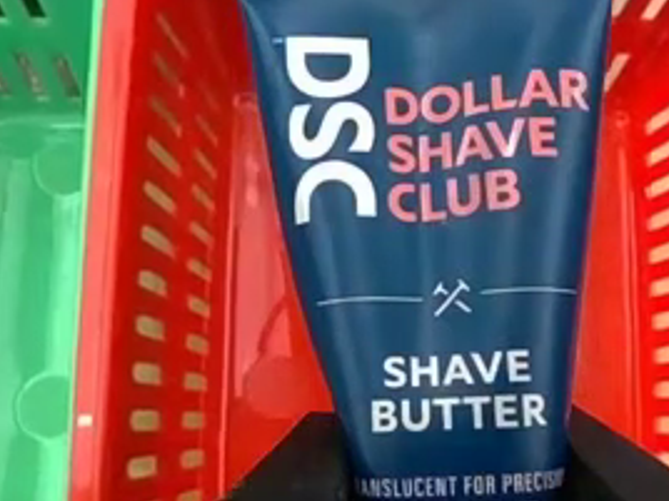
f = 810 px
what depth is pixel [468, 352] at
Report lengths in inches.
=> 3.1 inches
Compute the depth of pixel [530, 484] in camera coordinates. Report lengths in inches.
=> 3.1 inches
Say how far pixel [293, 53] is from pixel [378, 487]. Report lengths in inches.
=> 1.8 inches
Which is at a greater distance from the camera, pixel [21, 8] or pixel [562, 367]?
=> Pixel [21, 8]
What's the spatial distance between pixel [530, 484] and pixel [562, 367]? Report lengths in inches.
=> 0.5 inches
Find the distance between pixel [378, 487] and the camera. Report lengths in inches.
=> 3.1 inches
What is the distance between the camera and pixel [468, 312]? Report lengths in inches.
=> 3.1 inches
